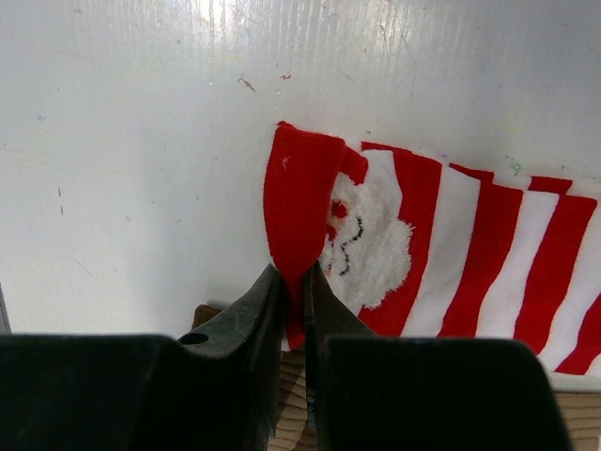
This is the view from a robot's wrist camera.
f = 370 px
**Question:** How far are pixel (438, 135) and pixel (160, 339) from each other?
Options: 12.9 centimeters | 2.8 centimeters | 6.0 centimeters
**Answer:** 12.9 centimeters

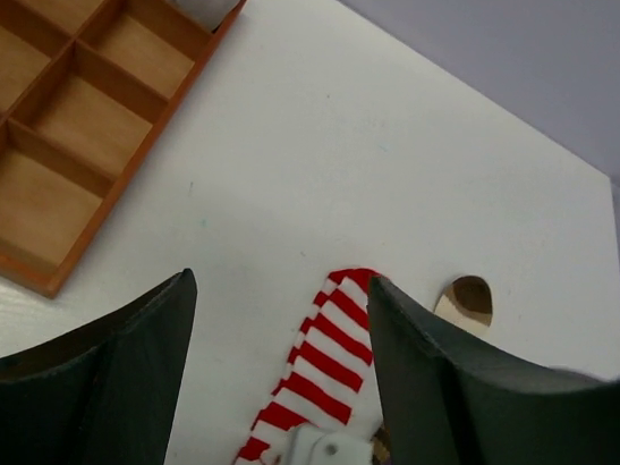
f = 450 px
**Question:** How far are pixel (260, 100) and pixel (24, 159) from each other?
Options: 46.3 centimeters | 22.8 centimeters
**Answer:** 22.8 centimeters

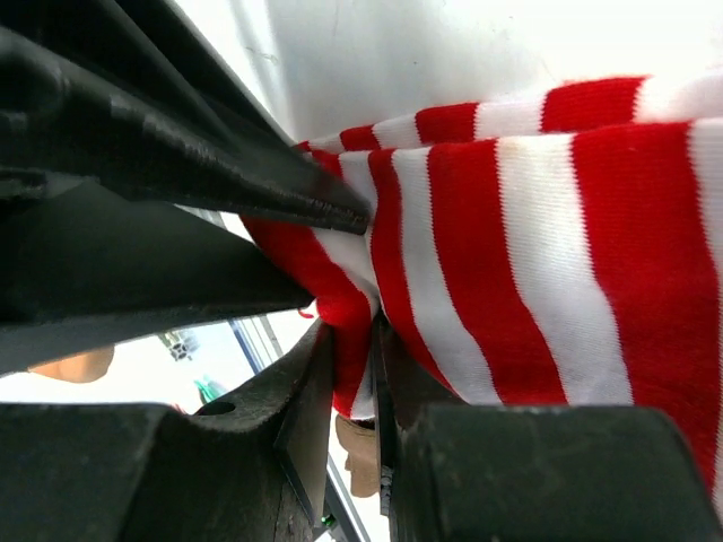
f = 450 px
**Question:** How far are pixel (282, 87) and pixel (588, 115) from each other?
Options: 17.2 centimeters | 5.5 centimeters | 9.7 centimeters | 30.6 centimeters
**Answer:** 9.7 centimeters

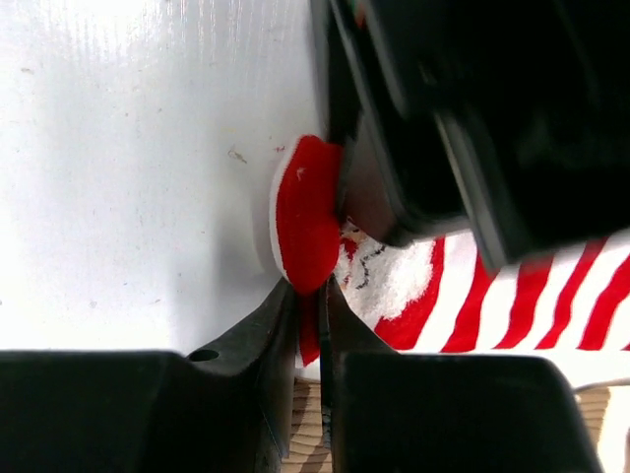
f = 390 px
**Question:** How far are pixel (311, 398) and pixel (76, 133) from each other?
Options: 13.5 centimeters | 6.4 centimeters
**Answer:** 13.5 centimeters

